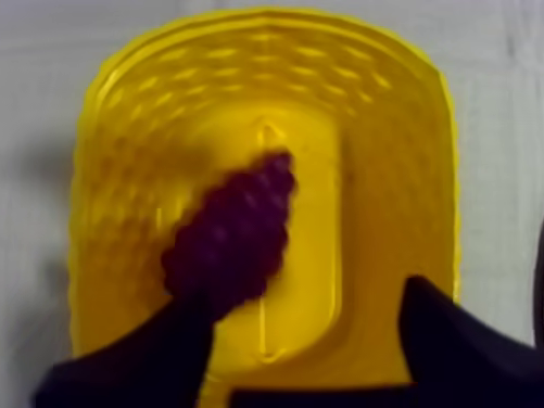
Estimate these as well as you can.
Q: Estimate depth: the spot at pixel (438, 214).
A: I'd estimate 21.1 cm.
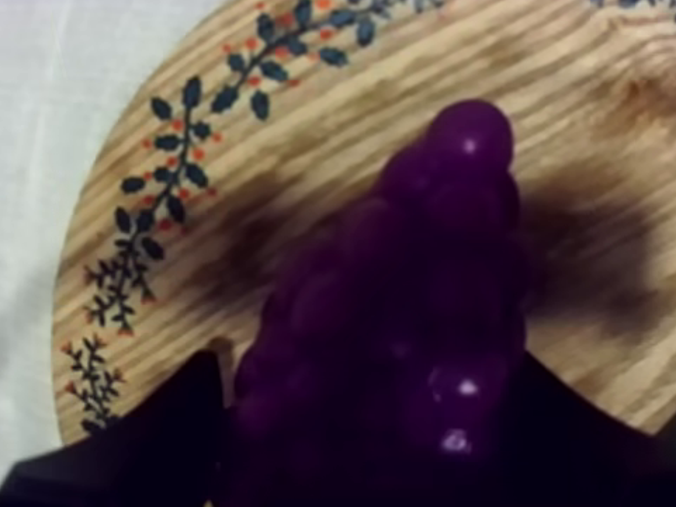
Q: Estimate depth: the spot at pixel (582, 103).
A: I'd estimate 13.6 cm.
